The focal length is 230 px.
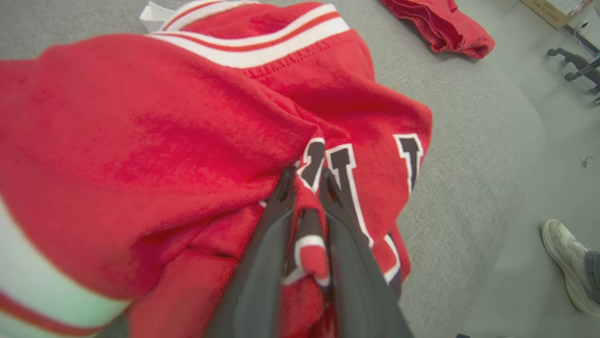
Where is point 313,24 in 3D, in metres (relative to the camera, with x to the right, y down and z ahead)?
(0.007, -0.070, 0.116)

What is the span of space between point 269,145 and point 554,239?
111.5 centimetres

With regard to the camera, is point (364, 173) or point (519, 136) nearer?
point (364, 173)

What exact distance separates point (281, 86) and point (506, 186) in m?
0.27

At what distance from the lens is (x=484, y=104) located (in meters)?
0.28

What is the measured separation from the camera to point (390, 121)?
0.11 m

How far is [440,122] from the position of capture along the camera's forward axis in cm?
22.6

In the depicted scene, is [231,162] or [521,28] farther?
[521,28]

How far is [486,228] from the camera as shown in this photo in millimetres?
197

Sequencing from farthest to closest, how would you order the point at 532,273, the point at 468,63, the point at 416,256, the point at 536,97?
the point at 536,97
the point at 532,273
the point at 468,63
the point at 416,256

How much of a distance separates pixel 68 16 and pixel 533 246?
1.18m

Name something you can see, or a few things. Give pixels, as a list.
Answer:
- smooth grey floor [539,165]
- brown cardboard box [553,9]

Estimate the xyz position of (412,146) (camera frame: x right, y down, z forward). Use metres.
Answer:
(0.052, -0.007, 0.106)

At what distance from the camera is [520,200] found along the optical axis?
238mm

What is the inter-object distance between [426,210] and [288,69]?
14.4cm

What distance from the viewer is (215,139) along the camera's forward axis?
0.09 m

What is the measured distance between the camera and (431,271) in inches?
6.09

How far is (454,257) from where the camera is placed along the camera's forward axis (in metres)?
0.17
